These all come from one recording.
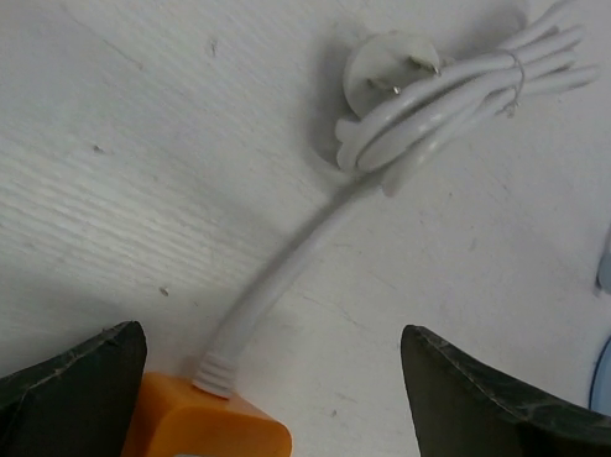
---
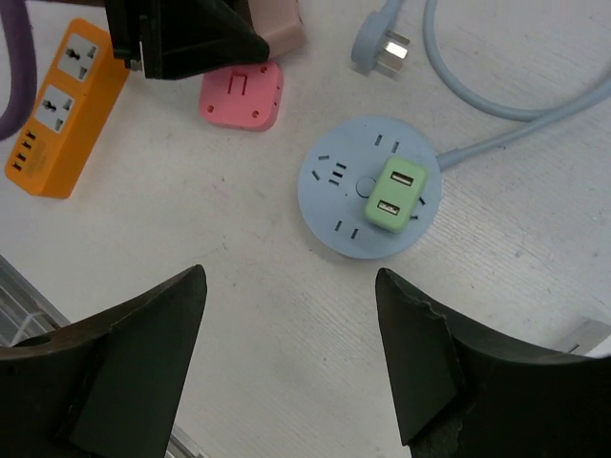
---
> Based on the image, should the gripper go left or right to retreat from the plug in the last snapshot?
Left.
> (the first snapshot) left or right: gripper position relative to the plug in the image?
Right.
